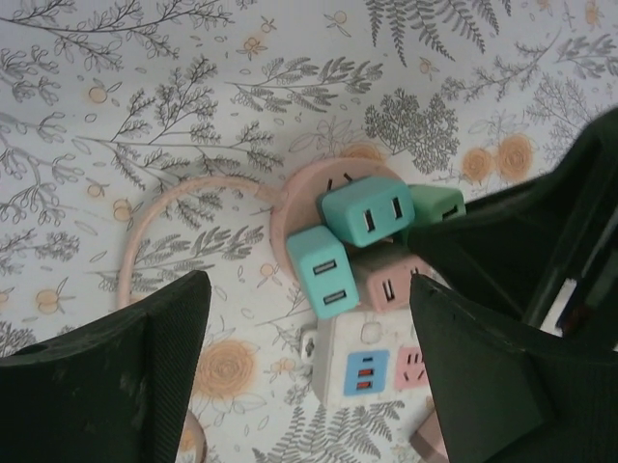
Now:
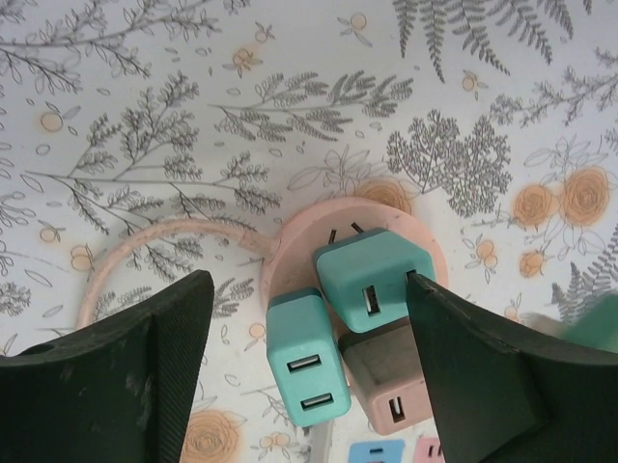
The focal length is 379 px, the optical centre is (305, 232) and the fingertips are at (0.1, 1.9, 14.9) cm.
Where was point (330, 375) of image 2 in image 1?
[343, 275]
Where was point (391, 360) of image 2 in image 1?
[383, 257]
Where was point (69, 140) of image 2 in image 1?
[112, 110]
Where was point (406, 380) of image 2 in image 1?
[393, 265]
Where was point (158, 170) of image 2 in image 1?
[186, 135]
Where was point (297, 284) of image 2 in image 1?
[305, 222]
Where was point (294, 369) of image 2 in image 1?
[318, 273]
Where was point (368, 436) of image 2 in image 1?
[361, 346]
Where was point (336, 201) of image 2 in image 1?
[327, 160]
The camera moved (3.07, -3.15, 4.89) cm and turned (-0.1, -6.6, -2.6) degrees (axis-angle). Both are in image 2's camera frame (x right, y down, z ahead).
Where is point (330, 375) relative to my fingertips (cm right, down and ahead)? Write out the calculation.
Match in image 1: (343, 275)
Lens distortion: small
With the camera's turn undone = (343, 275) rotated by (0.1, 6.6, 2.6) degrees = (386, 278)
Shift in y = 278 − 375 = -97 px
Pixels from centre = 278 − 232 = 46 px
Depth = (focal length × move down − pixels from centre × move ahead) / shift = (379 × (-3.15) − 46 × 4.89) / (-97) = (-1193.85 − 224.94) / (-97) = -1418.79 / (-97) = 14.6 cm
Right of the camera = (x − centre x) × depth / focal length = (330 − 305) × 14.6 / 379 = 1.0 cm
Down from the camera = (y − centre y) × depth / focal length = (375 − 232) × 14.6 / 379 = 5.5 cm
From the fingertips = (right, down, depth) − fingertips = (1.0, 5.5, 14.6) − (0.1, 1.9, 14.9) = (0.9, 3.6, -0.3) cm
Between the fingers? no
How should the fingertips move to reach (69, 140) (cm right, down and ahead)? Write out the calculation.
Match in image 1: (112, 110)
Lens distortion: small
With the camera's turn undone = (112, 110) rotated by (0.1, 6.6, 2.6) degrees = (169, 108)
Shift in x = 169 − 69 = 100 px
Pixels from centre = 169 − 305 = -136 px
Depth = (focal length × move right − pixels from centre × move ahead) / shift = (379 × 3.07 − (-136) × 4.89) / 100 = (1163.53 − (-665.04)) / 100 = 1828.57 / 100 = 18.3 cm
Right of the camera ≈ -11.6 cm
Down from the camera ≈ -4.5 cm
From the fingertips = (right, down, depth) − fingertips = (-11.6, -4.5, 18.3) − (0.1, 1.9, 14.9) = (-11.7, -6.4, 3.4) cm
Between the fingers? no
